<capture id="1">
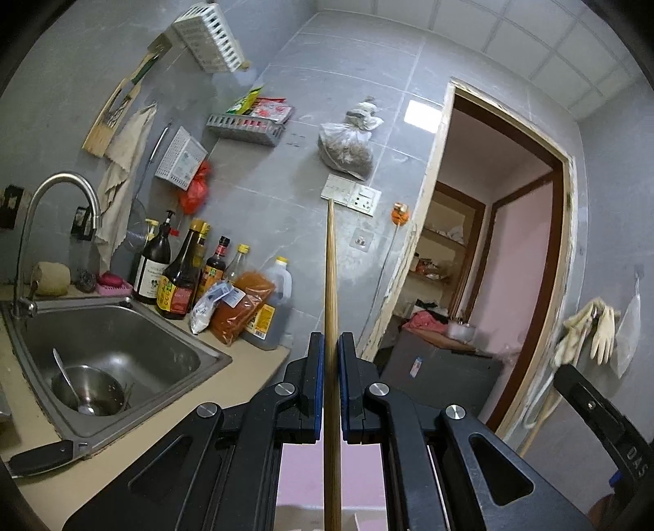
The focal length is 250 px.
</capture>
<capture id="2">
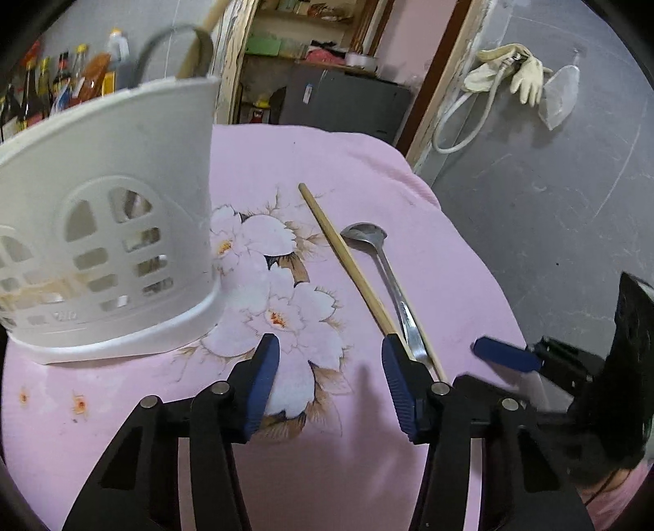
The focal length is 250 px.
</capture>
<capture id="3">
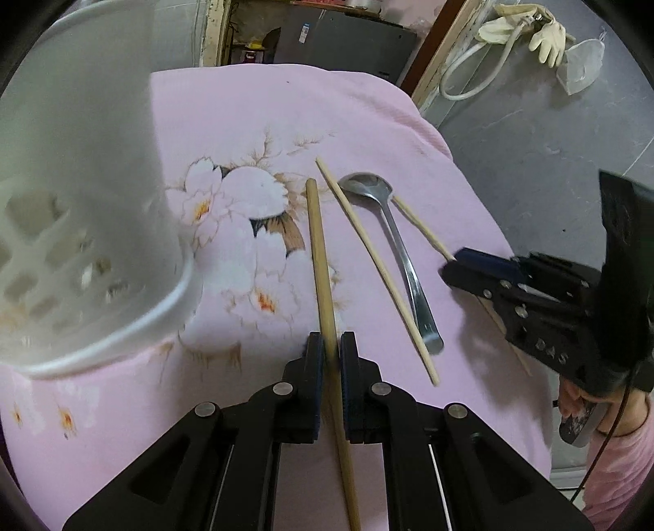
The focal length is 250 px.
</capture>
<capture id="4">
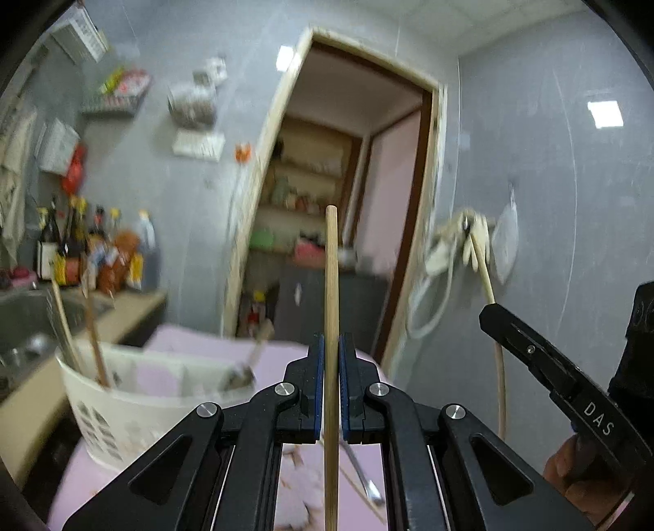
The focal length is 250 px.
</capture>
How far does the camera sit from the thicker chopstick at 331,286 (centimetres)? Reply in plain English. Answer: Estimated at 13.9 cm.
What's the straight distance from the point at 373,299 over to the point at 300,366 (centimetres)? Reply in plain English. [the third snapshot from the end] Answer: Estimated: 7.7 cm.
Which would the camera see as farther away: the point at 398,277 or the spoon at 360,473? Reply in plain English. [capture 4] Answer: the point at 398,277
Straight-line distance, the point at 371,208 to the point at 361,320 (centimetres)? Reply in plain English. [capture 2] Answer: Looks like 14.7 cm.
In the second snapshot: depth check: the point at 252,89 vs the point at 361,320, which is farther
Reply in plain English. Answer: The point at 252,89 is farther.
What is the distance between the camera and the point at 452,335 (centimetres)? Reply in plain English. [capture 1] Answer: Depth: 137.9 cm.
